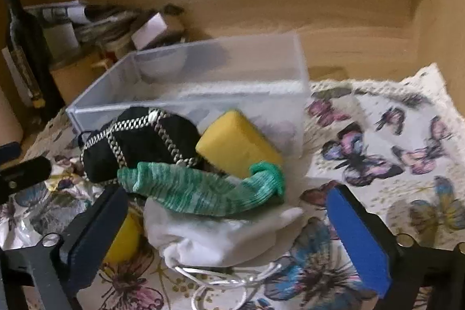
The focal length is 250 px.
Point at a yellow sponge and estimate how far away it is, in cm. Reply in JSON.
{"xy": [232, 143], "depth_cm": 18.4}
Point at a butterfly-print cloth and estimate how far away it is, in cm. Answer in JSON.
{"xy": [409, 158], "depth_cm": 19.2}
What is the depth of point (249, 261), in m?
0.155
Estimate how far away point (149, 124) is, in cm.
19.7
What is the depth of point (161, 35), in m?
0.398
